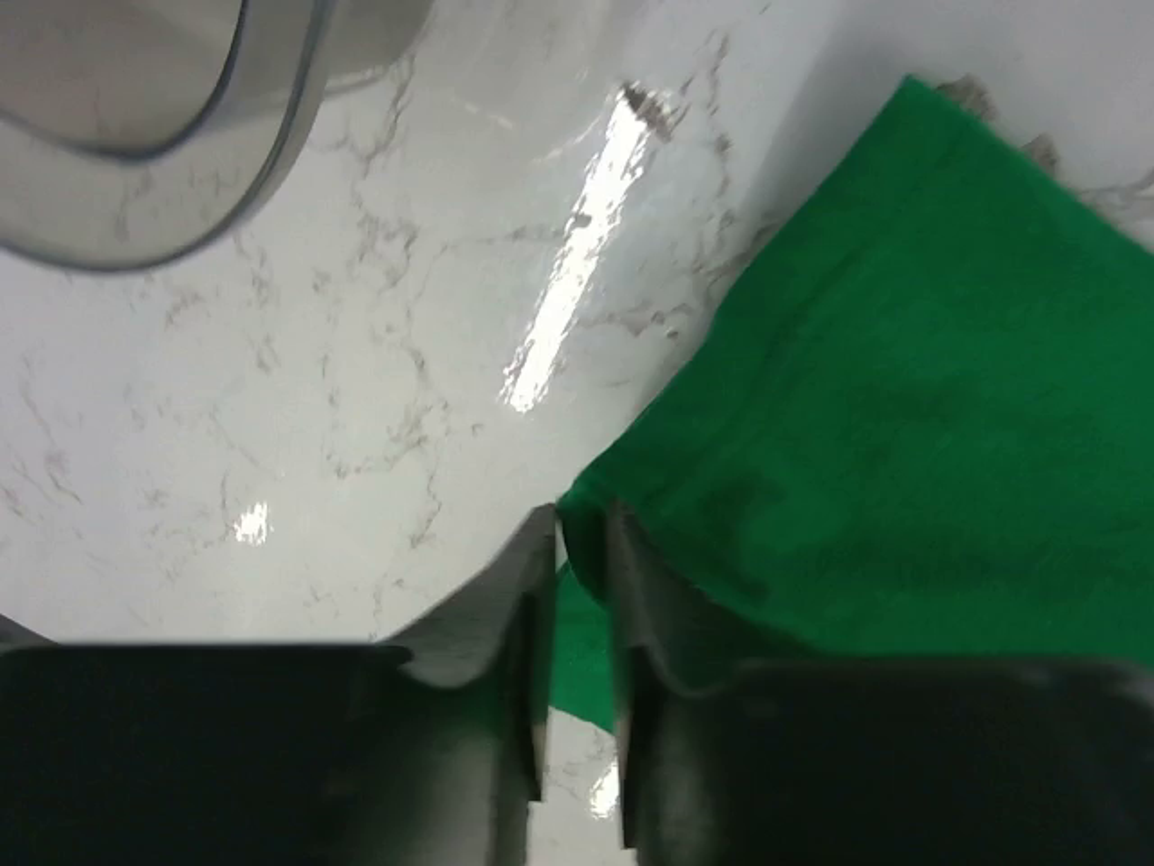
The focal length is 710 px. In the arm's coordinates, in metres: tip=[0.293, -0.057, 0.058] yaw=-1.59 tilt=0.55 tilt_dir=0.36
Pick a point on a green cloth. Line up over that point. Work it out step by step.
Green cloth: at (895, 459)
Spot straight below the gripper: (613, 454)
Error right in the picture ≈ 0.068 m
Error up in the picture ≈ 0.006 m
Picture right, in the arm's axes = (cos(yaw), sin(yaw)) = (cos(-1.59), sin(-1.59)) = (-0.019, -1.000)
Picture up, in the arm's axes = (-sin(yaw), cos(yaw)) = (1.000, -0.019)
Move = error right × picture right + error up × picture up = 0.068 × (-0.019, -1.000) + 0.006 × (1.000, -0.019) = (0.005, -0.068) m
Goal = tip + move = (0.293, -0.057) + (0.005, -0.068) = (0.298, -0.125) m
Length of the move = √(0.005² + (-0.068)²) = 0.068 m
Lined up to begin with (within 0.02 m)? 0.068 ≥ 0.02, so no
